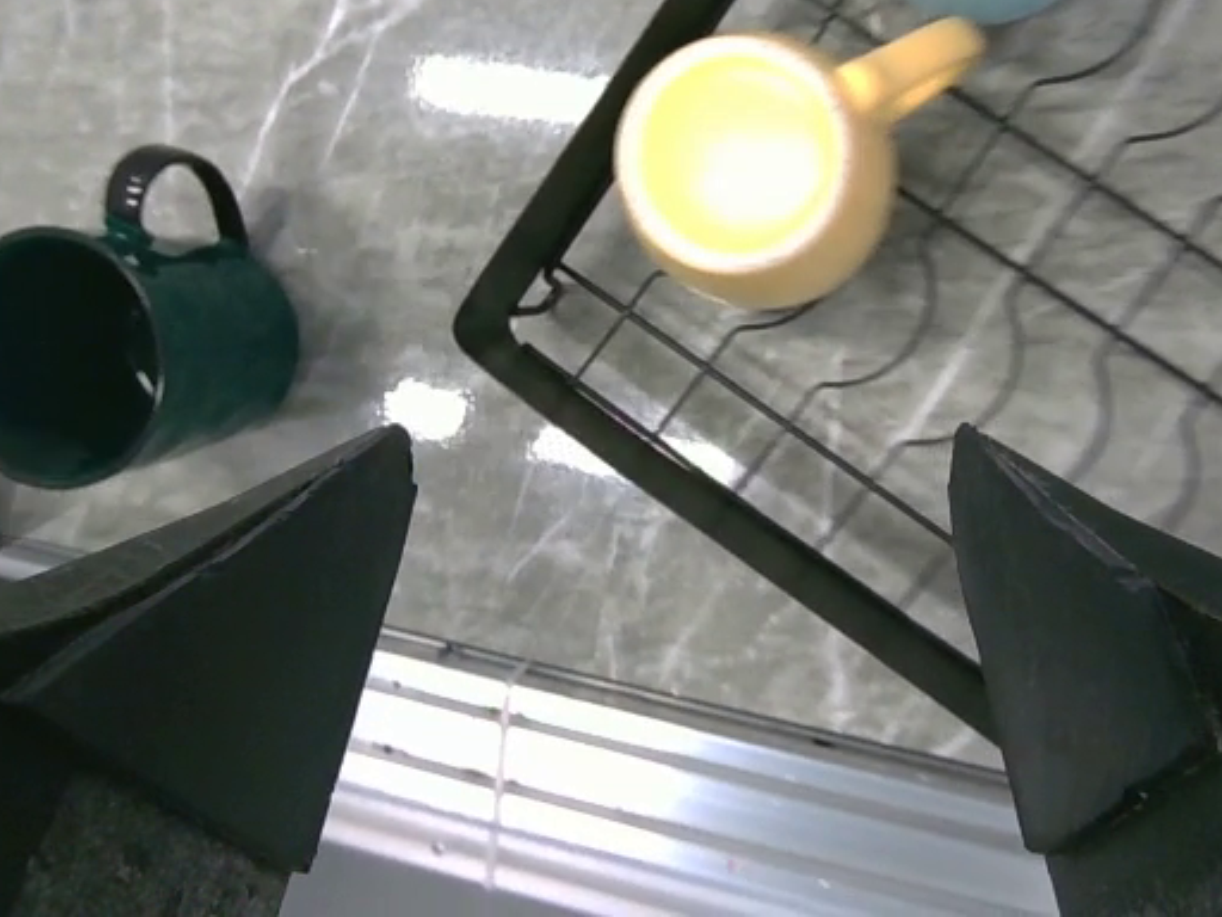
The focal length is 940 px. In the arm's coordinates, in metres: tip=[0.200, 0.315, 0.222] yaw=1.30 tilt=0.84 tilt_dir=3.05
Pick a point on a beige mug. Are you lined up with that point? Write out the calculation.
Beige mug: pixel (755, 154)
Going straight down, the gripper lands at: (806, 358)
Gap right in the picture ≈ 0.000 m
Gap up in the picture ≈ 0.058 m
Picture right, in the arm's axes = (cos(yaw), sin(yaw)) = (cos(1.30), sin(1.30)) = (0.267, 0.964)
Picture up, in the arm's axes = (-sin(yaw), cos(yaw)) = (-0.964, 0.267)
Move = gap right × picture right + gap up × picture up = 0.000 × (0.267, 0.964) + 0.058 × (-0.964, 0.267) = (-0.056, 0.015) m
Goal = tip + move = (0.200, 0.315) + (-0.056, 0.015) = (0.144, 0.330) m
Length of the move = √((-0.056)² + 0.015²) = 0.058 m
Lined up (within 0.02 m)? 0.058 ≥ 0.02, so no
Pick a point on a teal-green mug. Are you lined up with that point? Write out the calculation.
Teal-green mug: pixel (103, 354)
Going straight down, the gripper lands at: (806, 358)
Gap right in the picture ≈ -0.275 m
Gap up in the picture ≈ -0.001 m
Picture right, in the arm's axes = (cos(yaw), sin(yaw)) = (cos(1.30), sin(1.30)) = (0.267, 0.964)
Picture up, in the arm's axes = (-sin(yaw), cos(yaw)) = (-0.964, 0.267)
Move = gap right × picture right + gap up × picture up = -0.275 × (0.267, 0.964) + (-0.001) × (-0.964, 0.267) = (-0.072, -0.265) m
Goal = tip + move = (0.200, 0.315) + (-0.072, -0.265) = (0.128, 0.050) m
Length of the move = √((-0.072)² + (-0.265)²) = 0.275 m
Lined up (within 0.02 m)? 0.275 ≥ 0.02, so no
